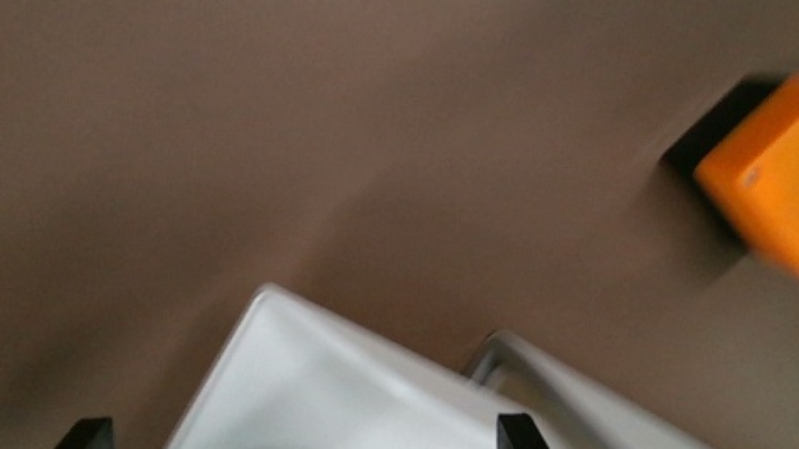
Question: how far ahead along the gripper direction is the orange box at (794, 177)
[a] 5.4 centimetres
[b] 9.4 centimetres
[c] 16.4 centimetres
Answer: c

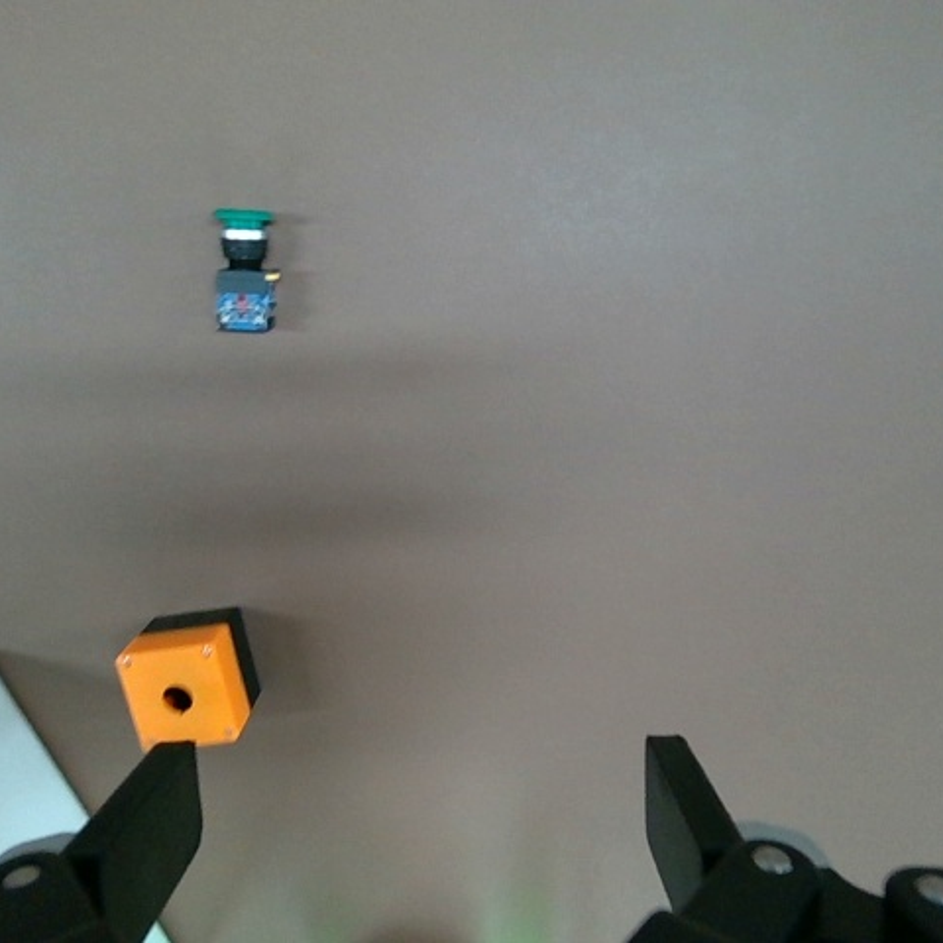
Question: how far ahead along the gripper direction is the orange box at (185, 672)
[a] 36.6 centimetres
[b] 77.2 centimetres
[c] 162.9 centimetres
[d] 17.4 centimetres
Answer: a

